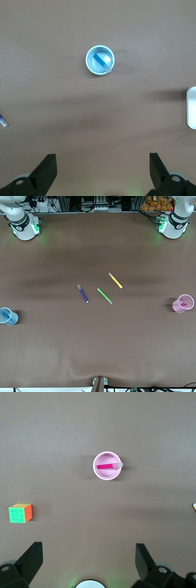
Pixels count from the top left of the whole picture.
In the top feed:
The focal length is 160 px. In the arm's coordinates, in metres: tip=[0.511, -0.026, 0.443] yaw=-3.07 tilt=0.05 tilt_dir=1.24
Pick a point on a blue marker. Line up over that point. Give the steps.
Blue marker: pixel (101, 61)
Where the gripper would land: (111, 95)
Error right in the picture ~ -0.030 m
Error up in the picture ~ 0.123 m
Picture right, in the arm's axes = (cos(yaw), sin(yaw)) = (cos(-3.07), sin(-3.07)) = (-0.997, -0.072)
Picture up, in the arm's axes = (-sin(yaw), cos(yaw)) = (0.072, -0.997)
Move = error right * picture right + error up * picture up = -0.030 * (-0.997, -0.072) + 0.123 * (0.072, -0.997) = (0.039, -0.120) m
New position = tip + move = (0.511, -0.026) + (0.039, -0.120) = (0.550, -0.146) m
Length of the move = sqrt(0.039**2 + (-0.120)**2) = 0.126 m
Lined up already (within 0.02 m)? 0.126 >= 0.02, so no
